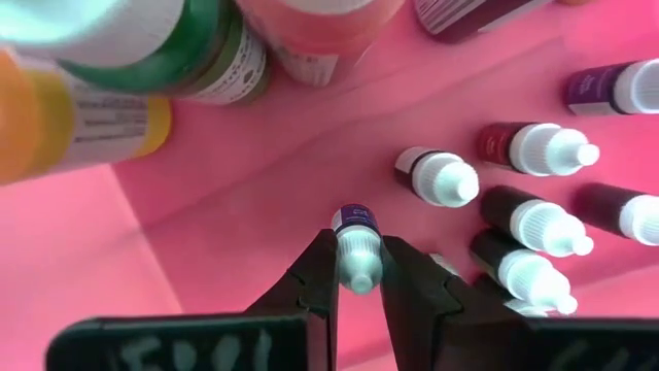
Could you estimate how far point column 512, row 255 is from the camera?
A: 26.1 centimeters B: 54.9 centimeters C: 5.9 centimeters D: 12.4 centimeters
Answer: D
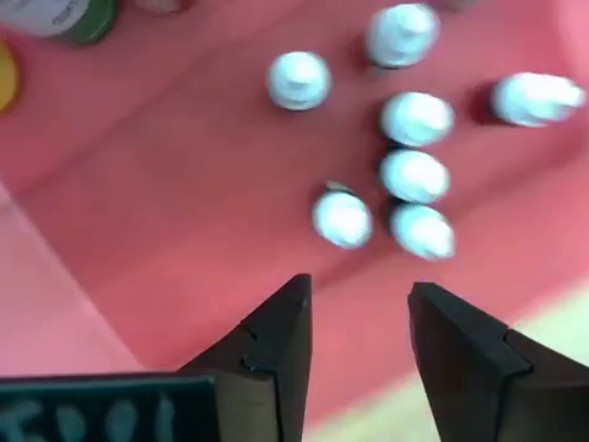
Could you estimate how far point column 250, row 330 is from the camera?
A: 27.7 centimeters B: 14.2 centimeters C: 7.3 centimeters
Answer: C
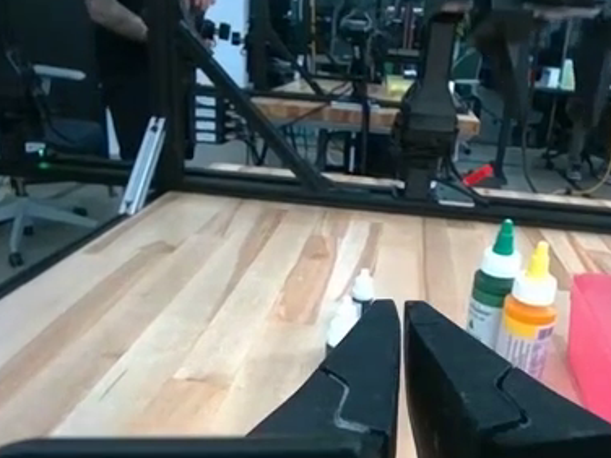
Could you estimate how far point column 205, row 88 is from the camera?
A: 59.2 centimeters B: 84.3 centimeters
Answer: B
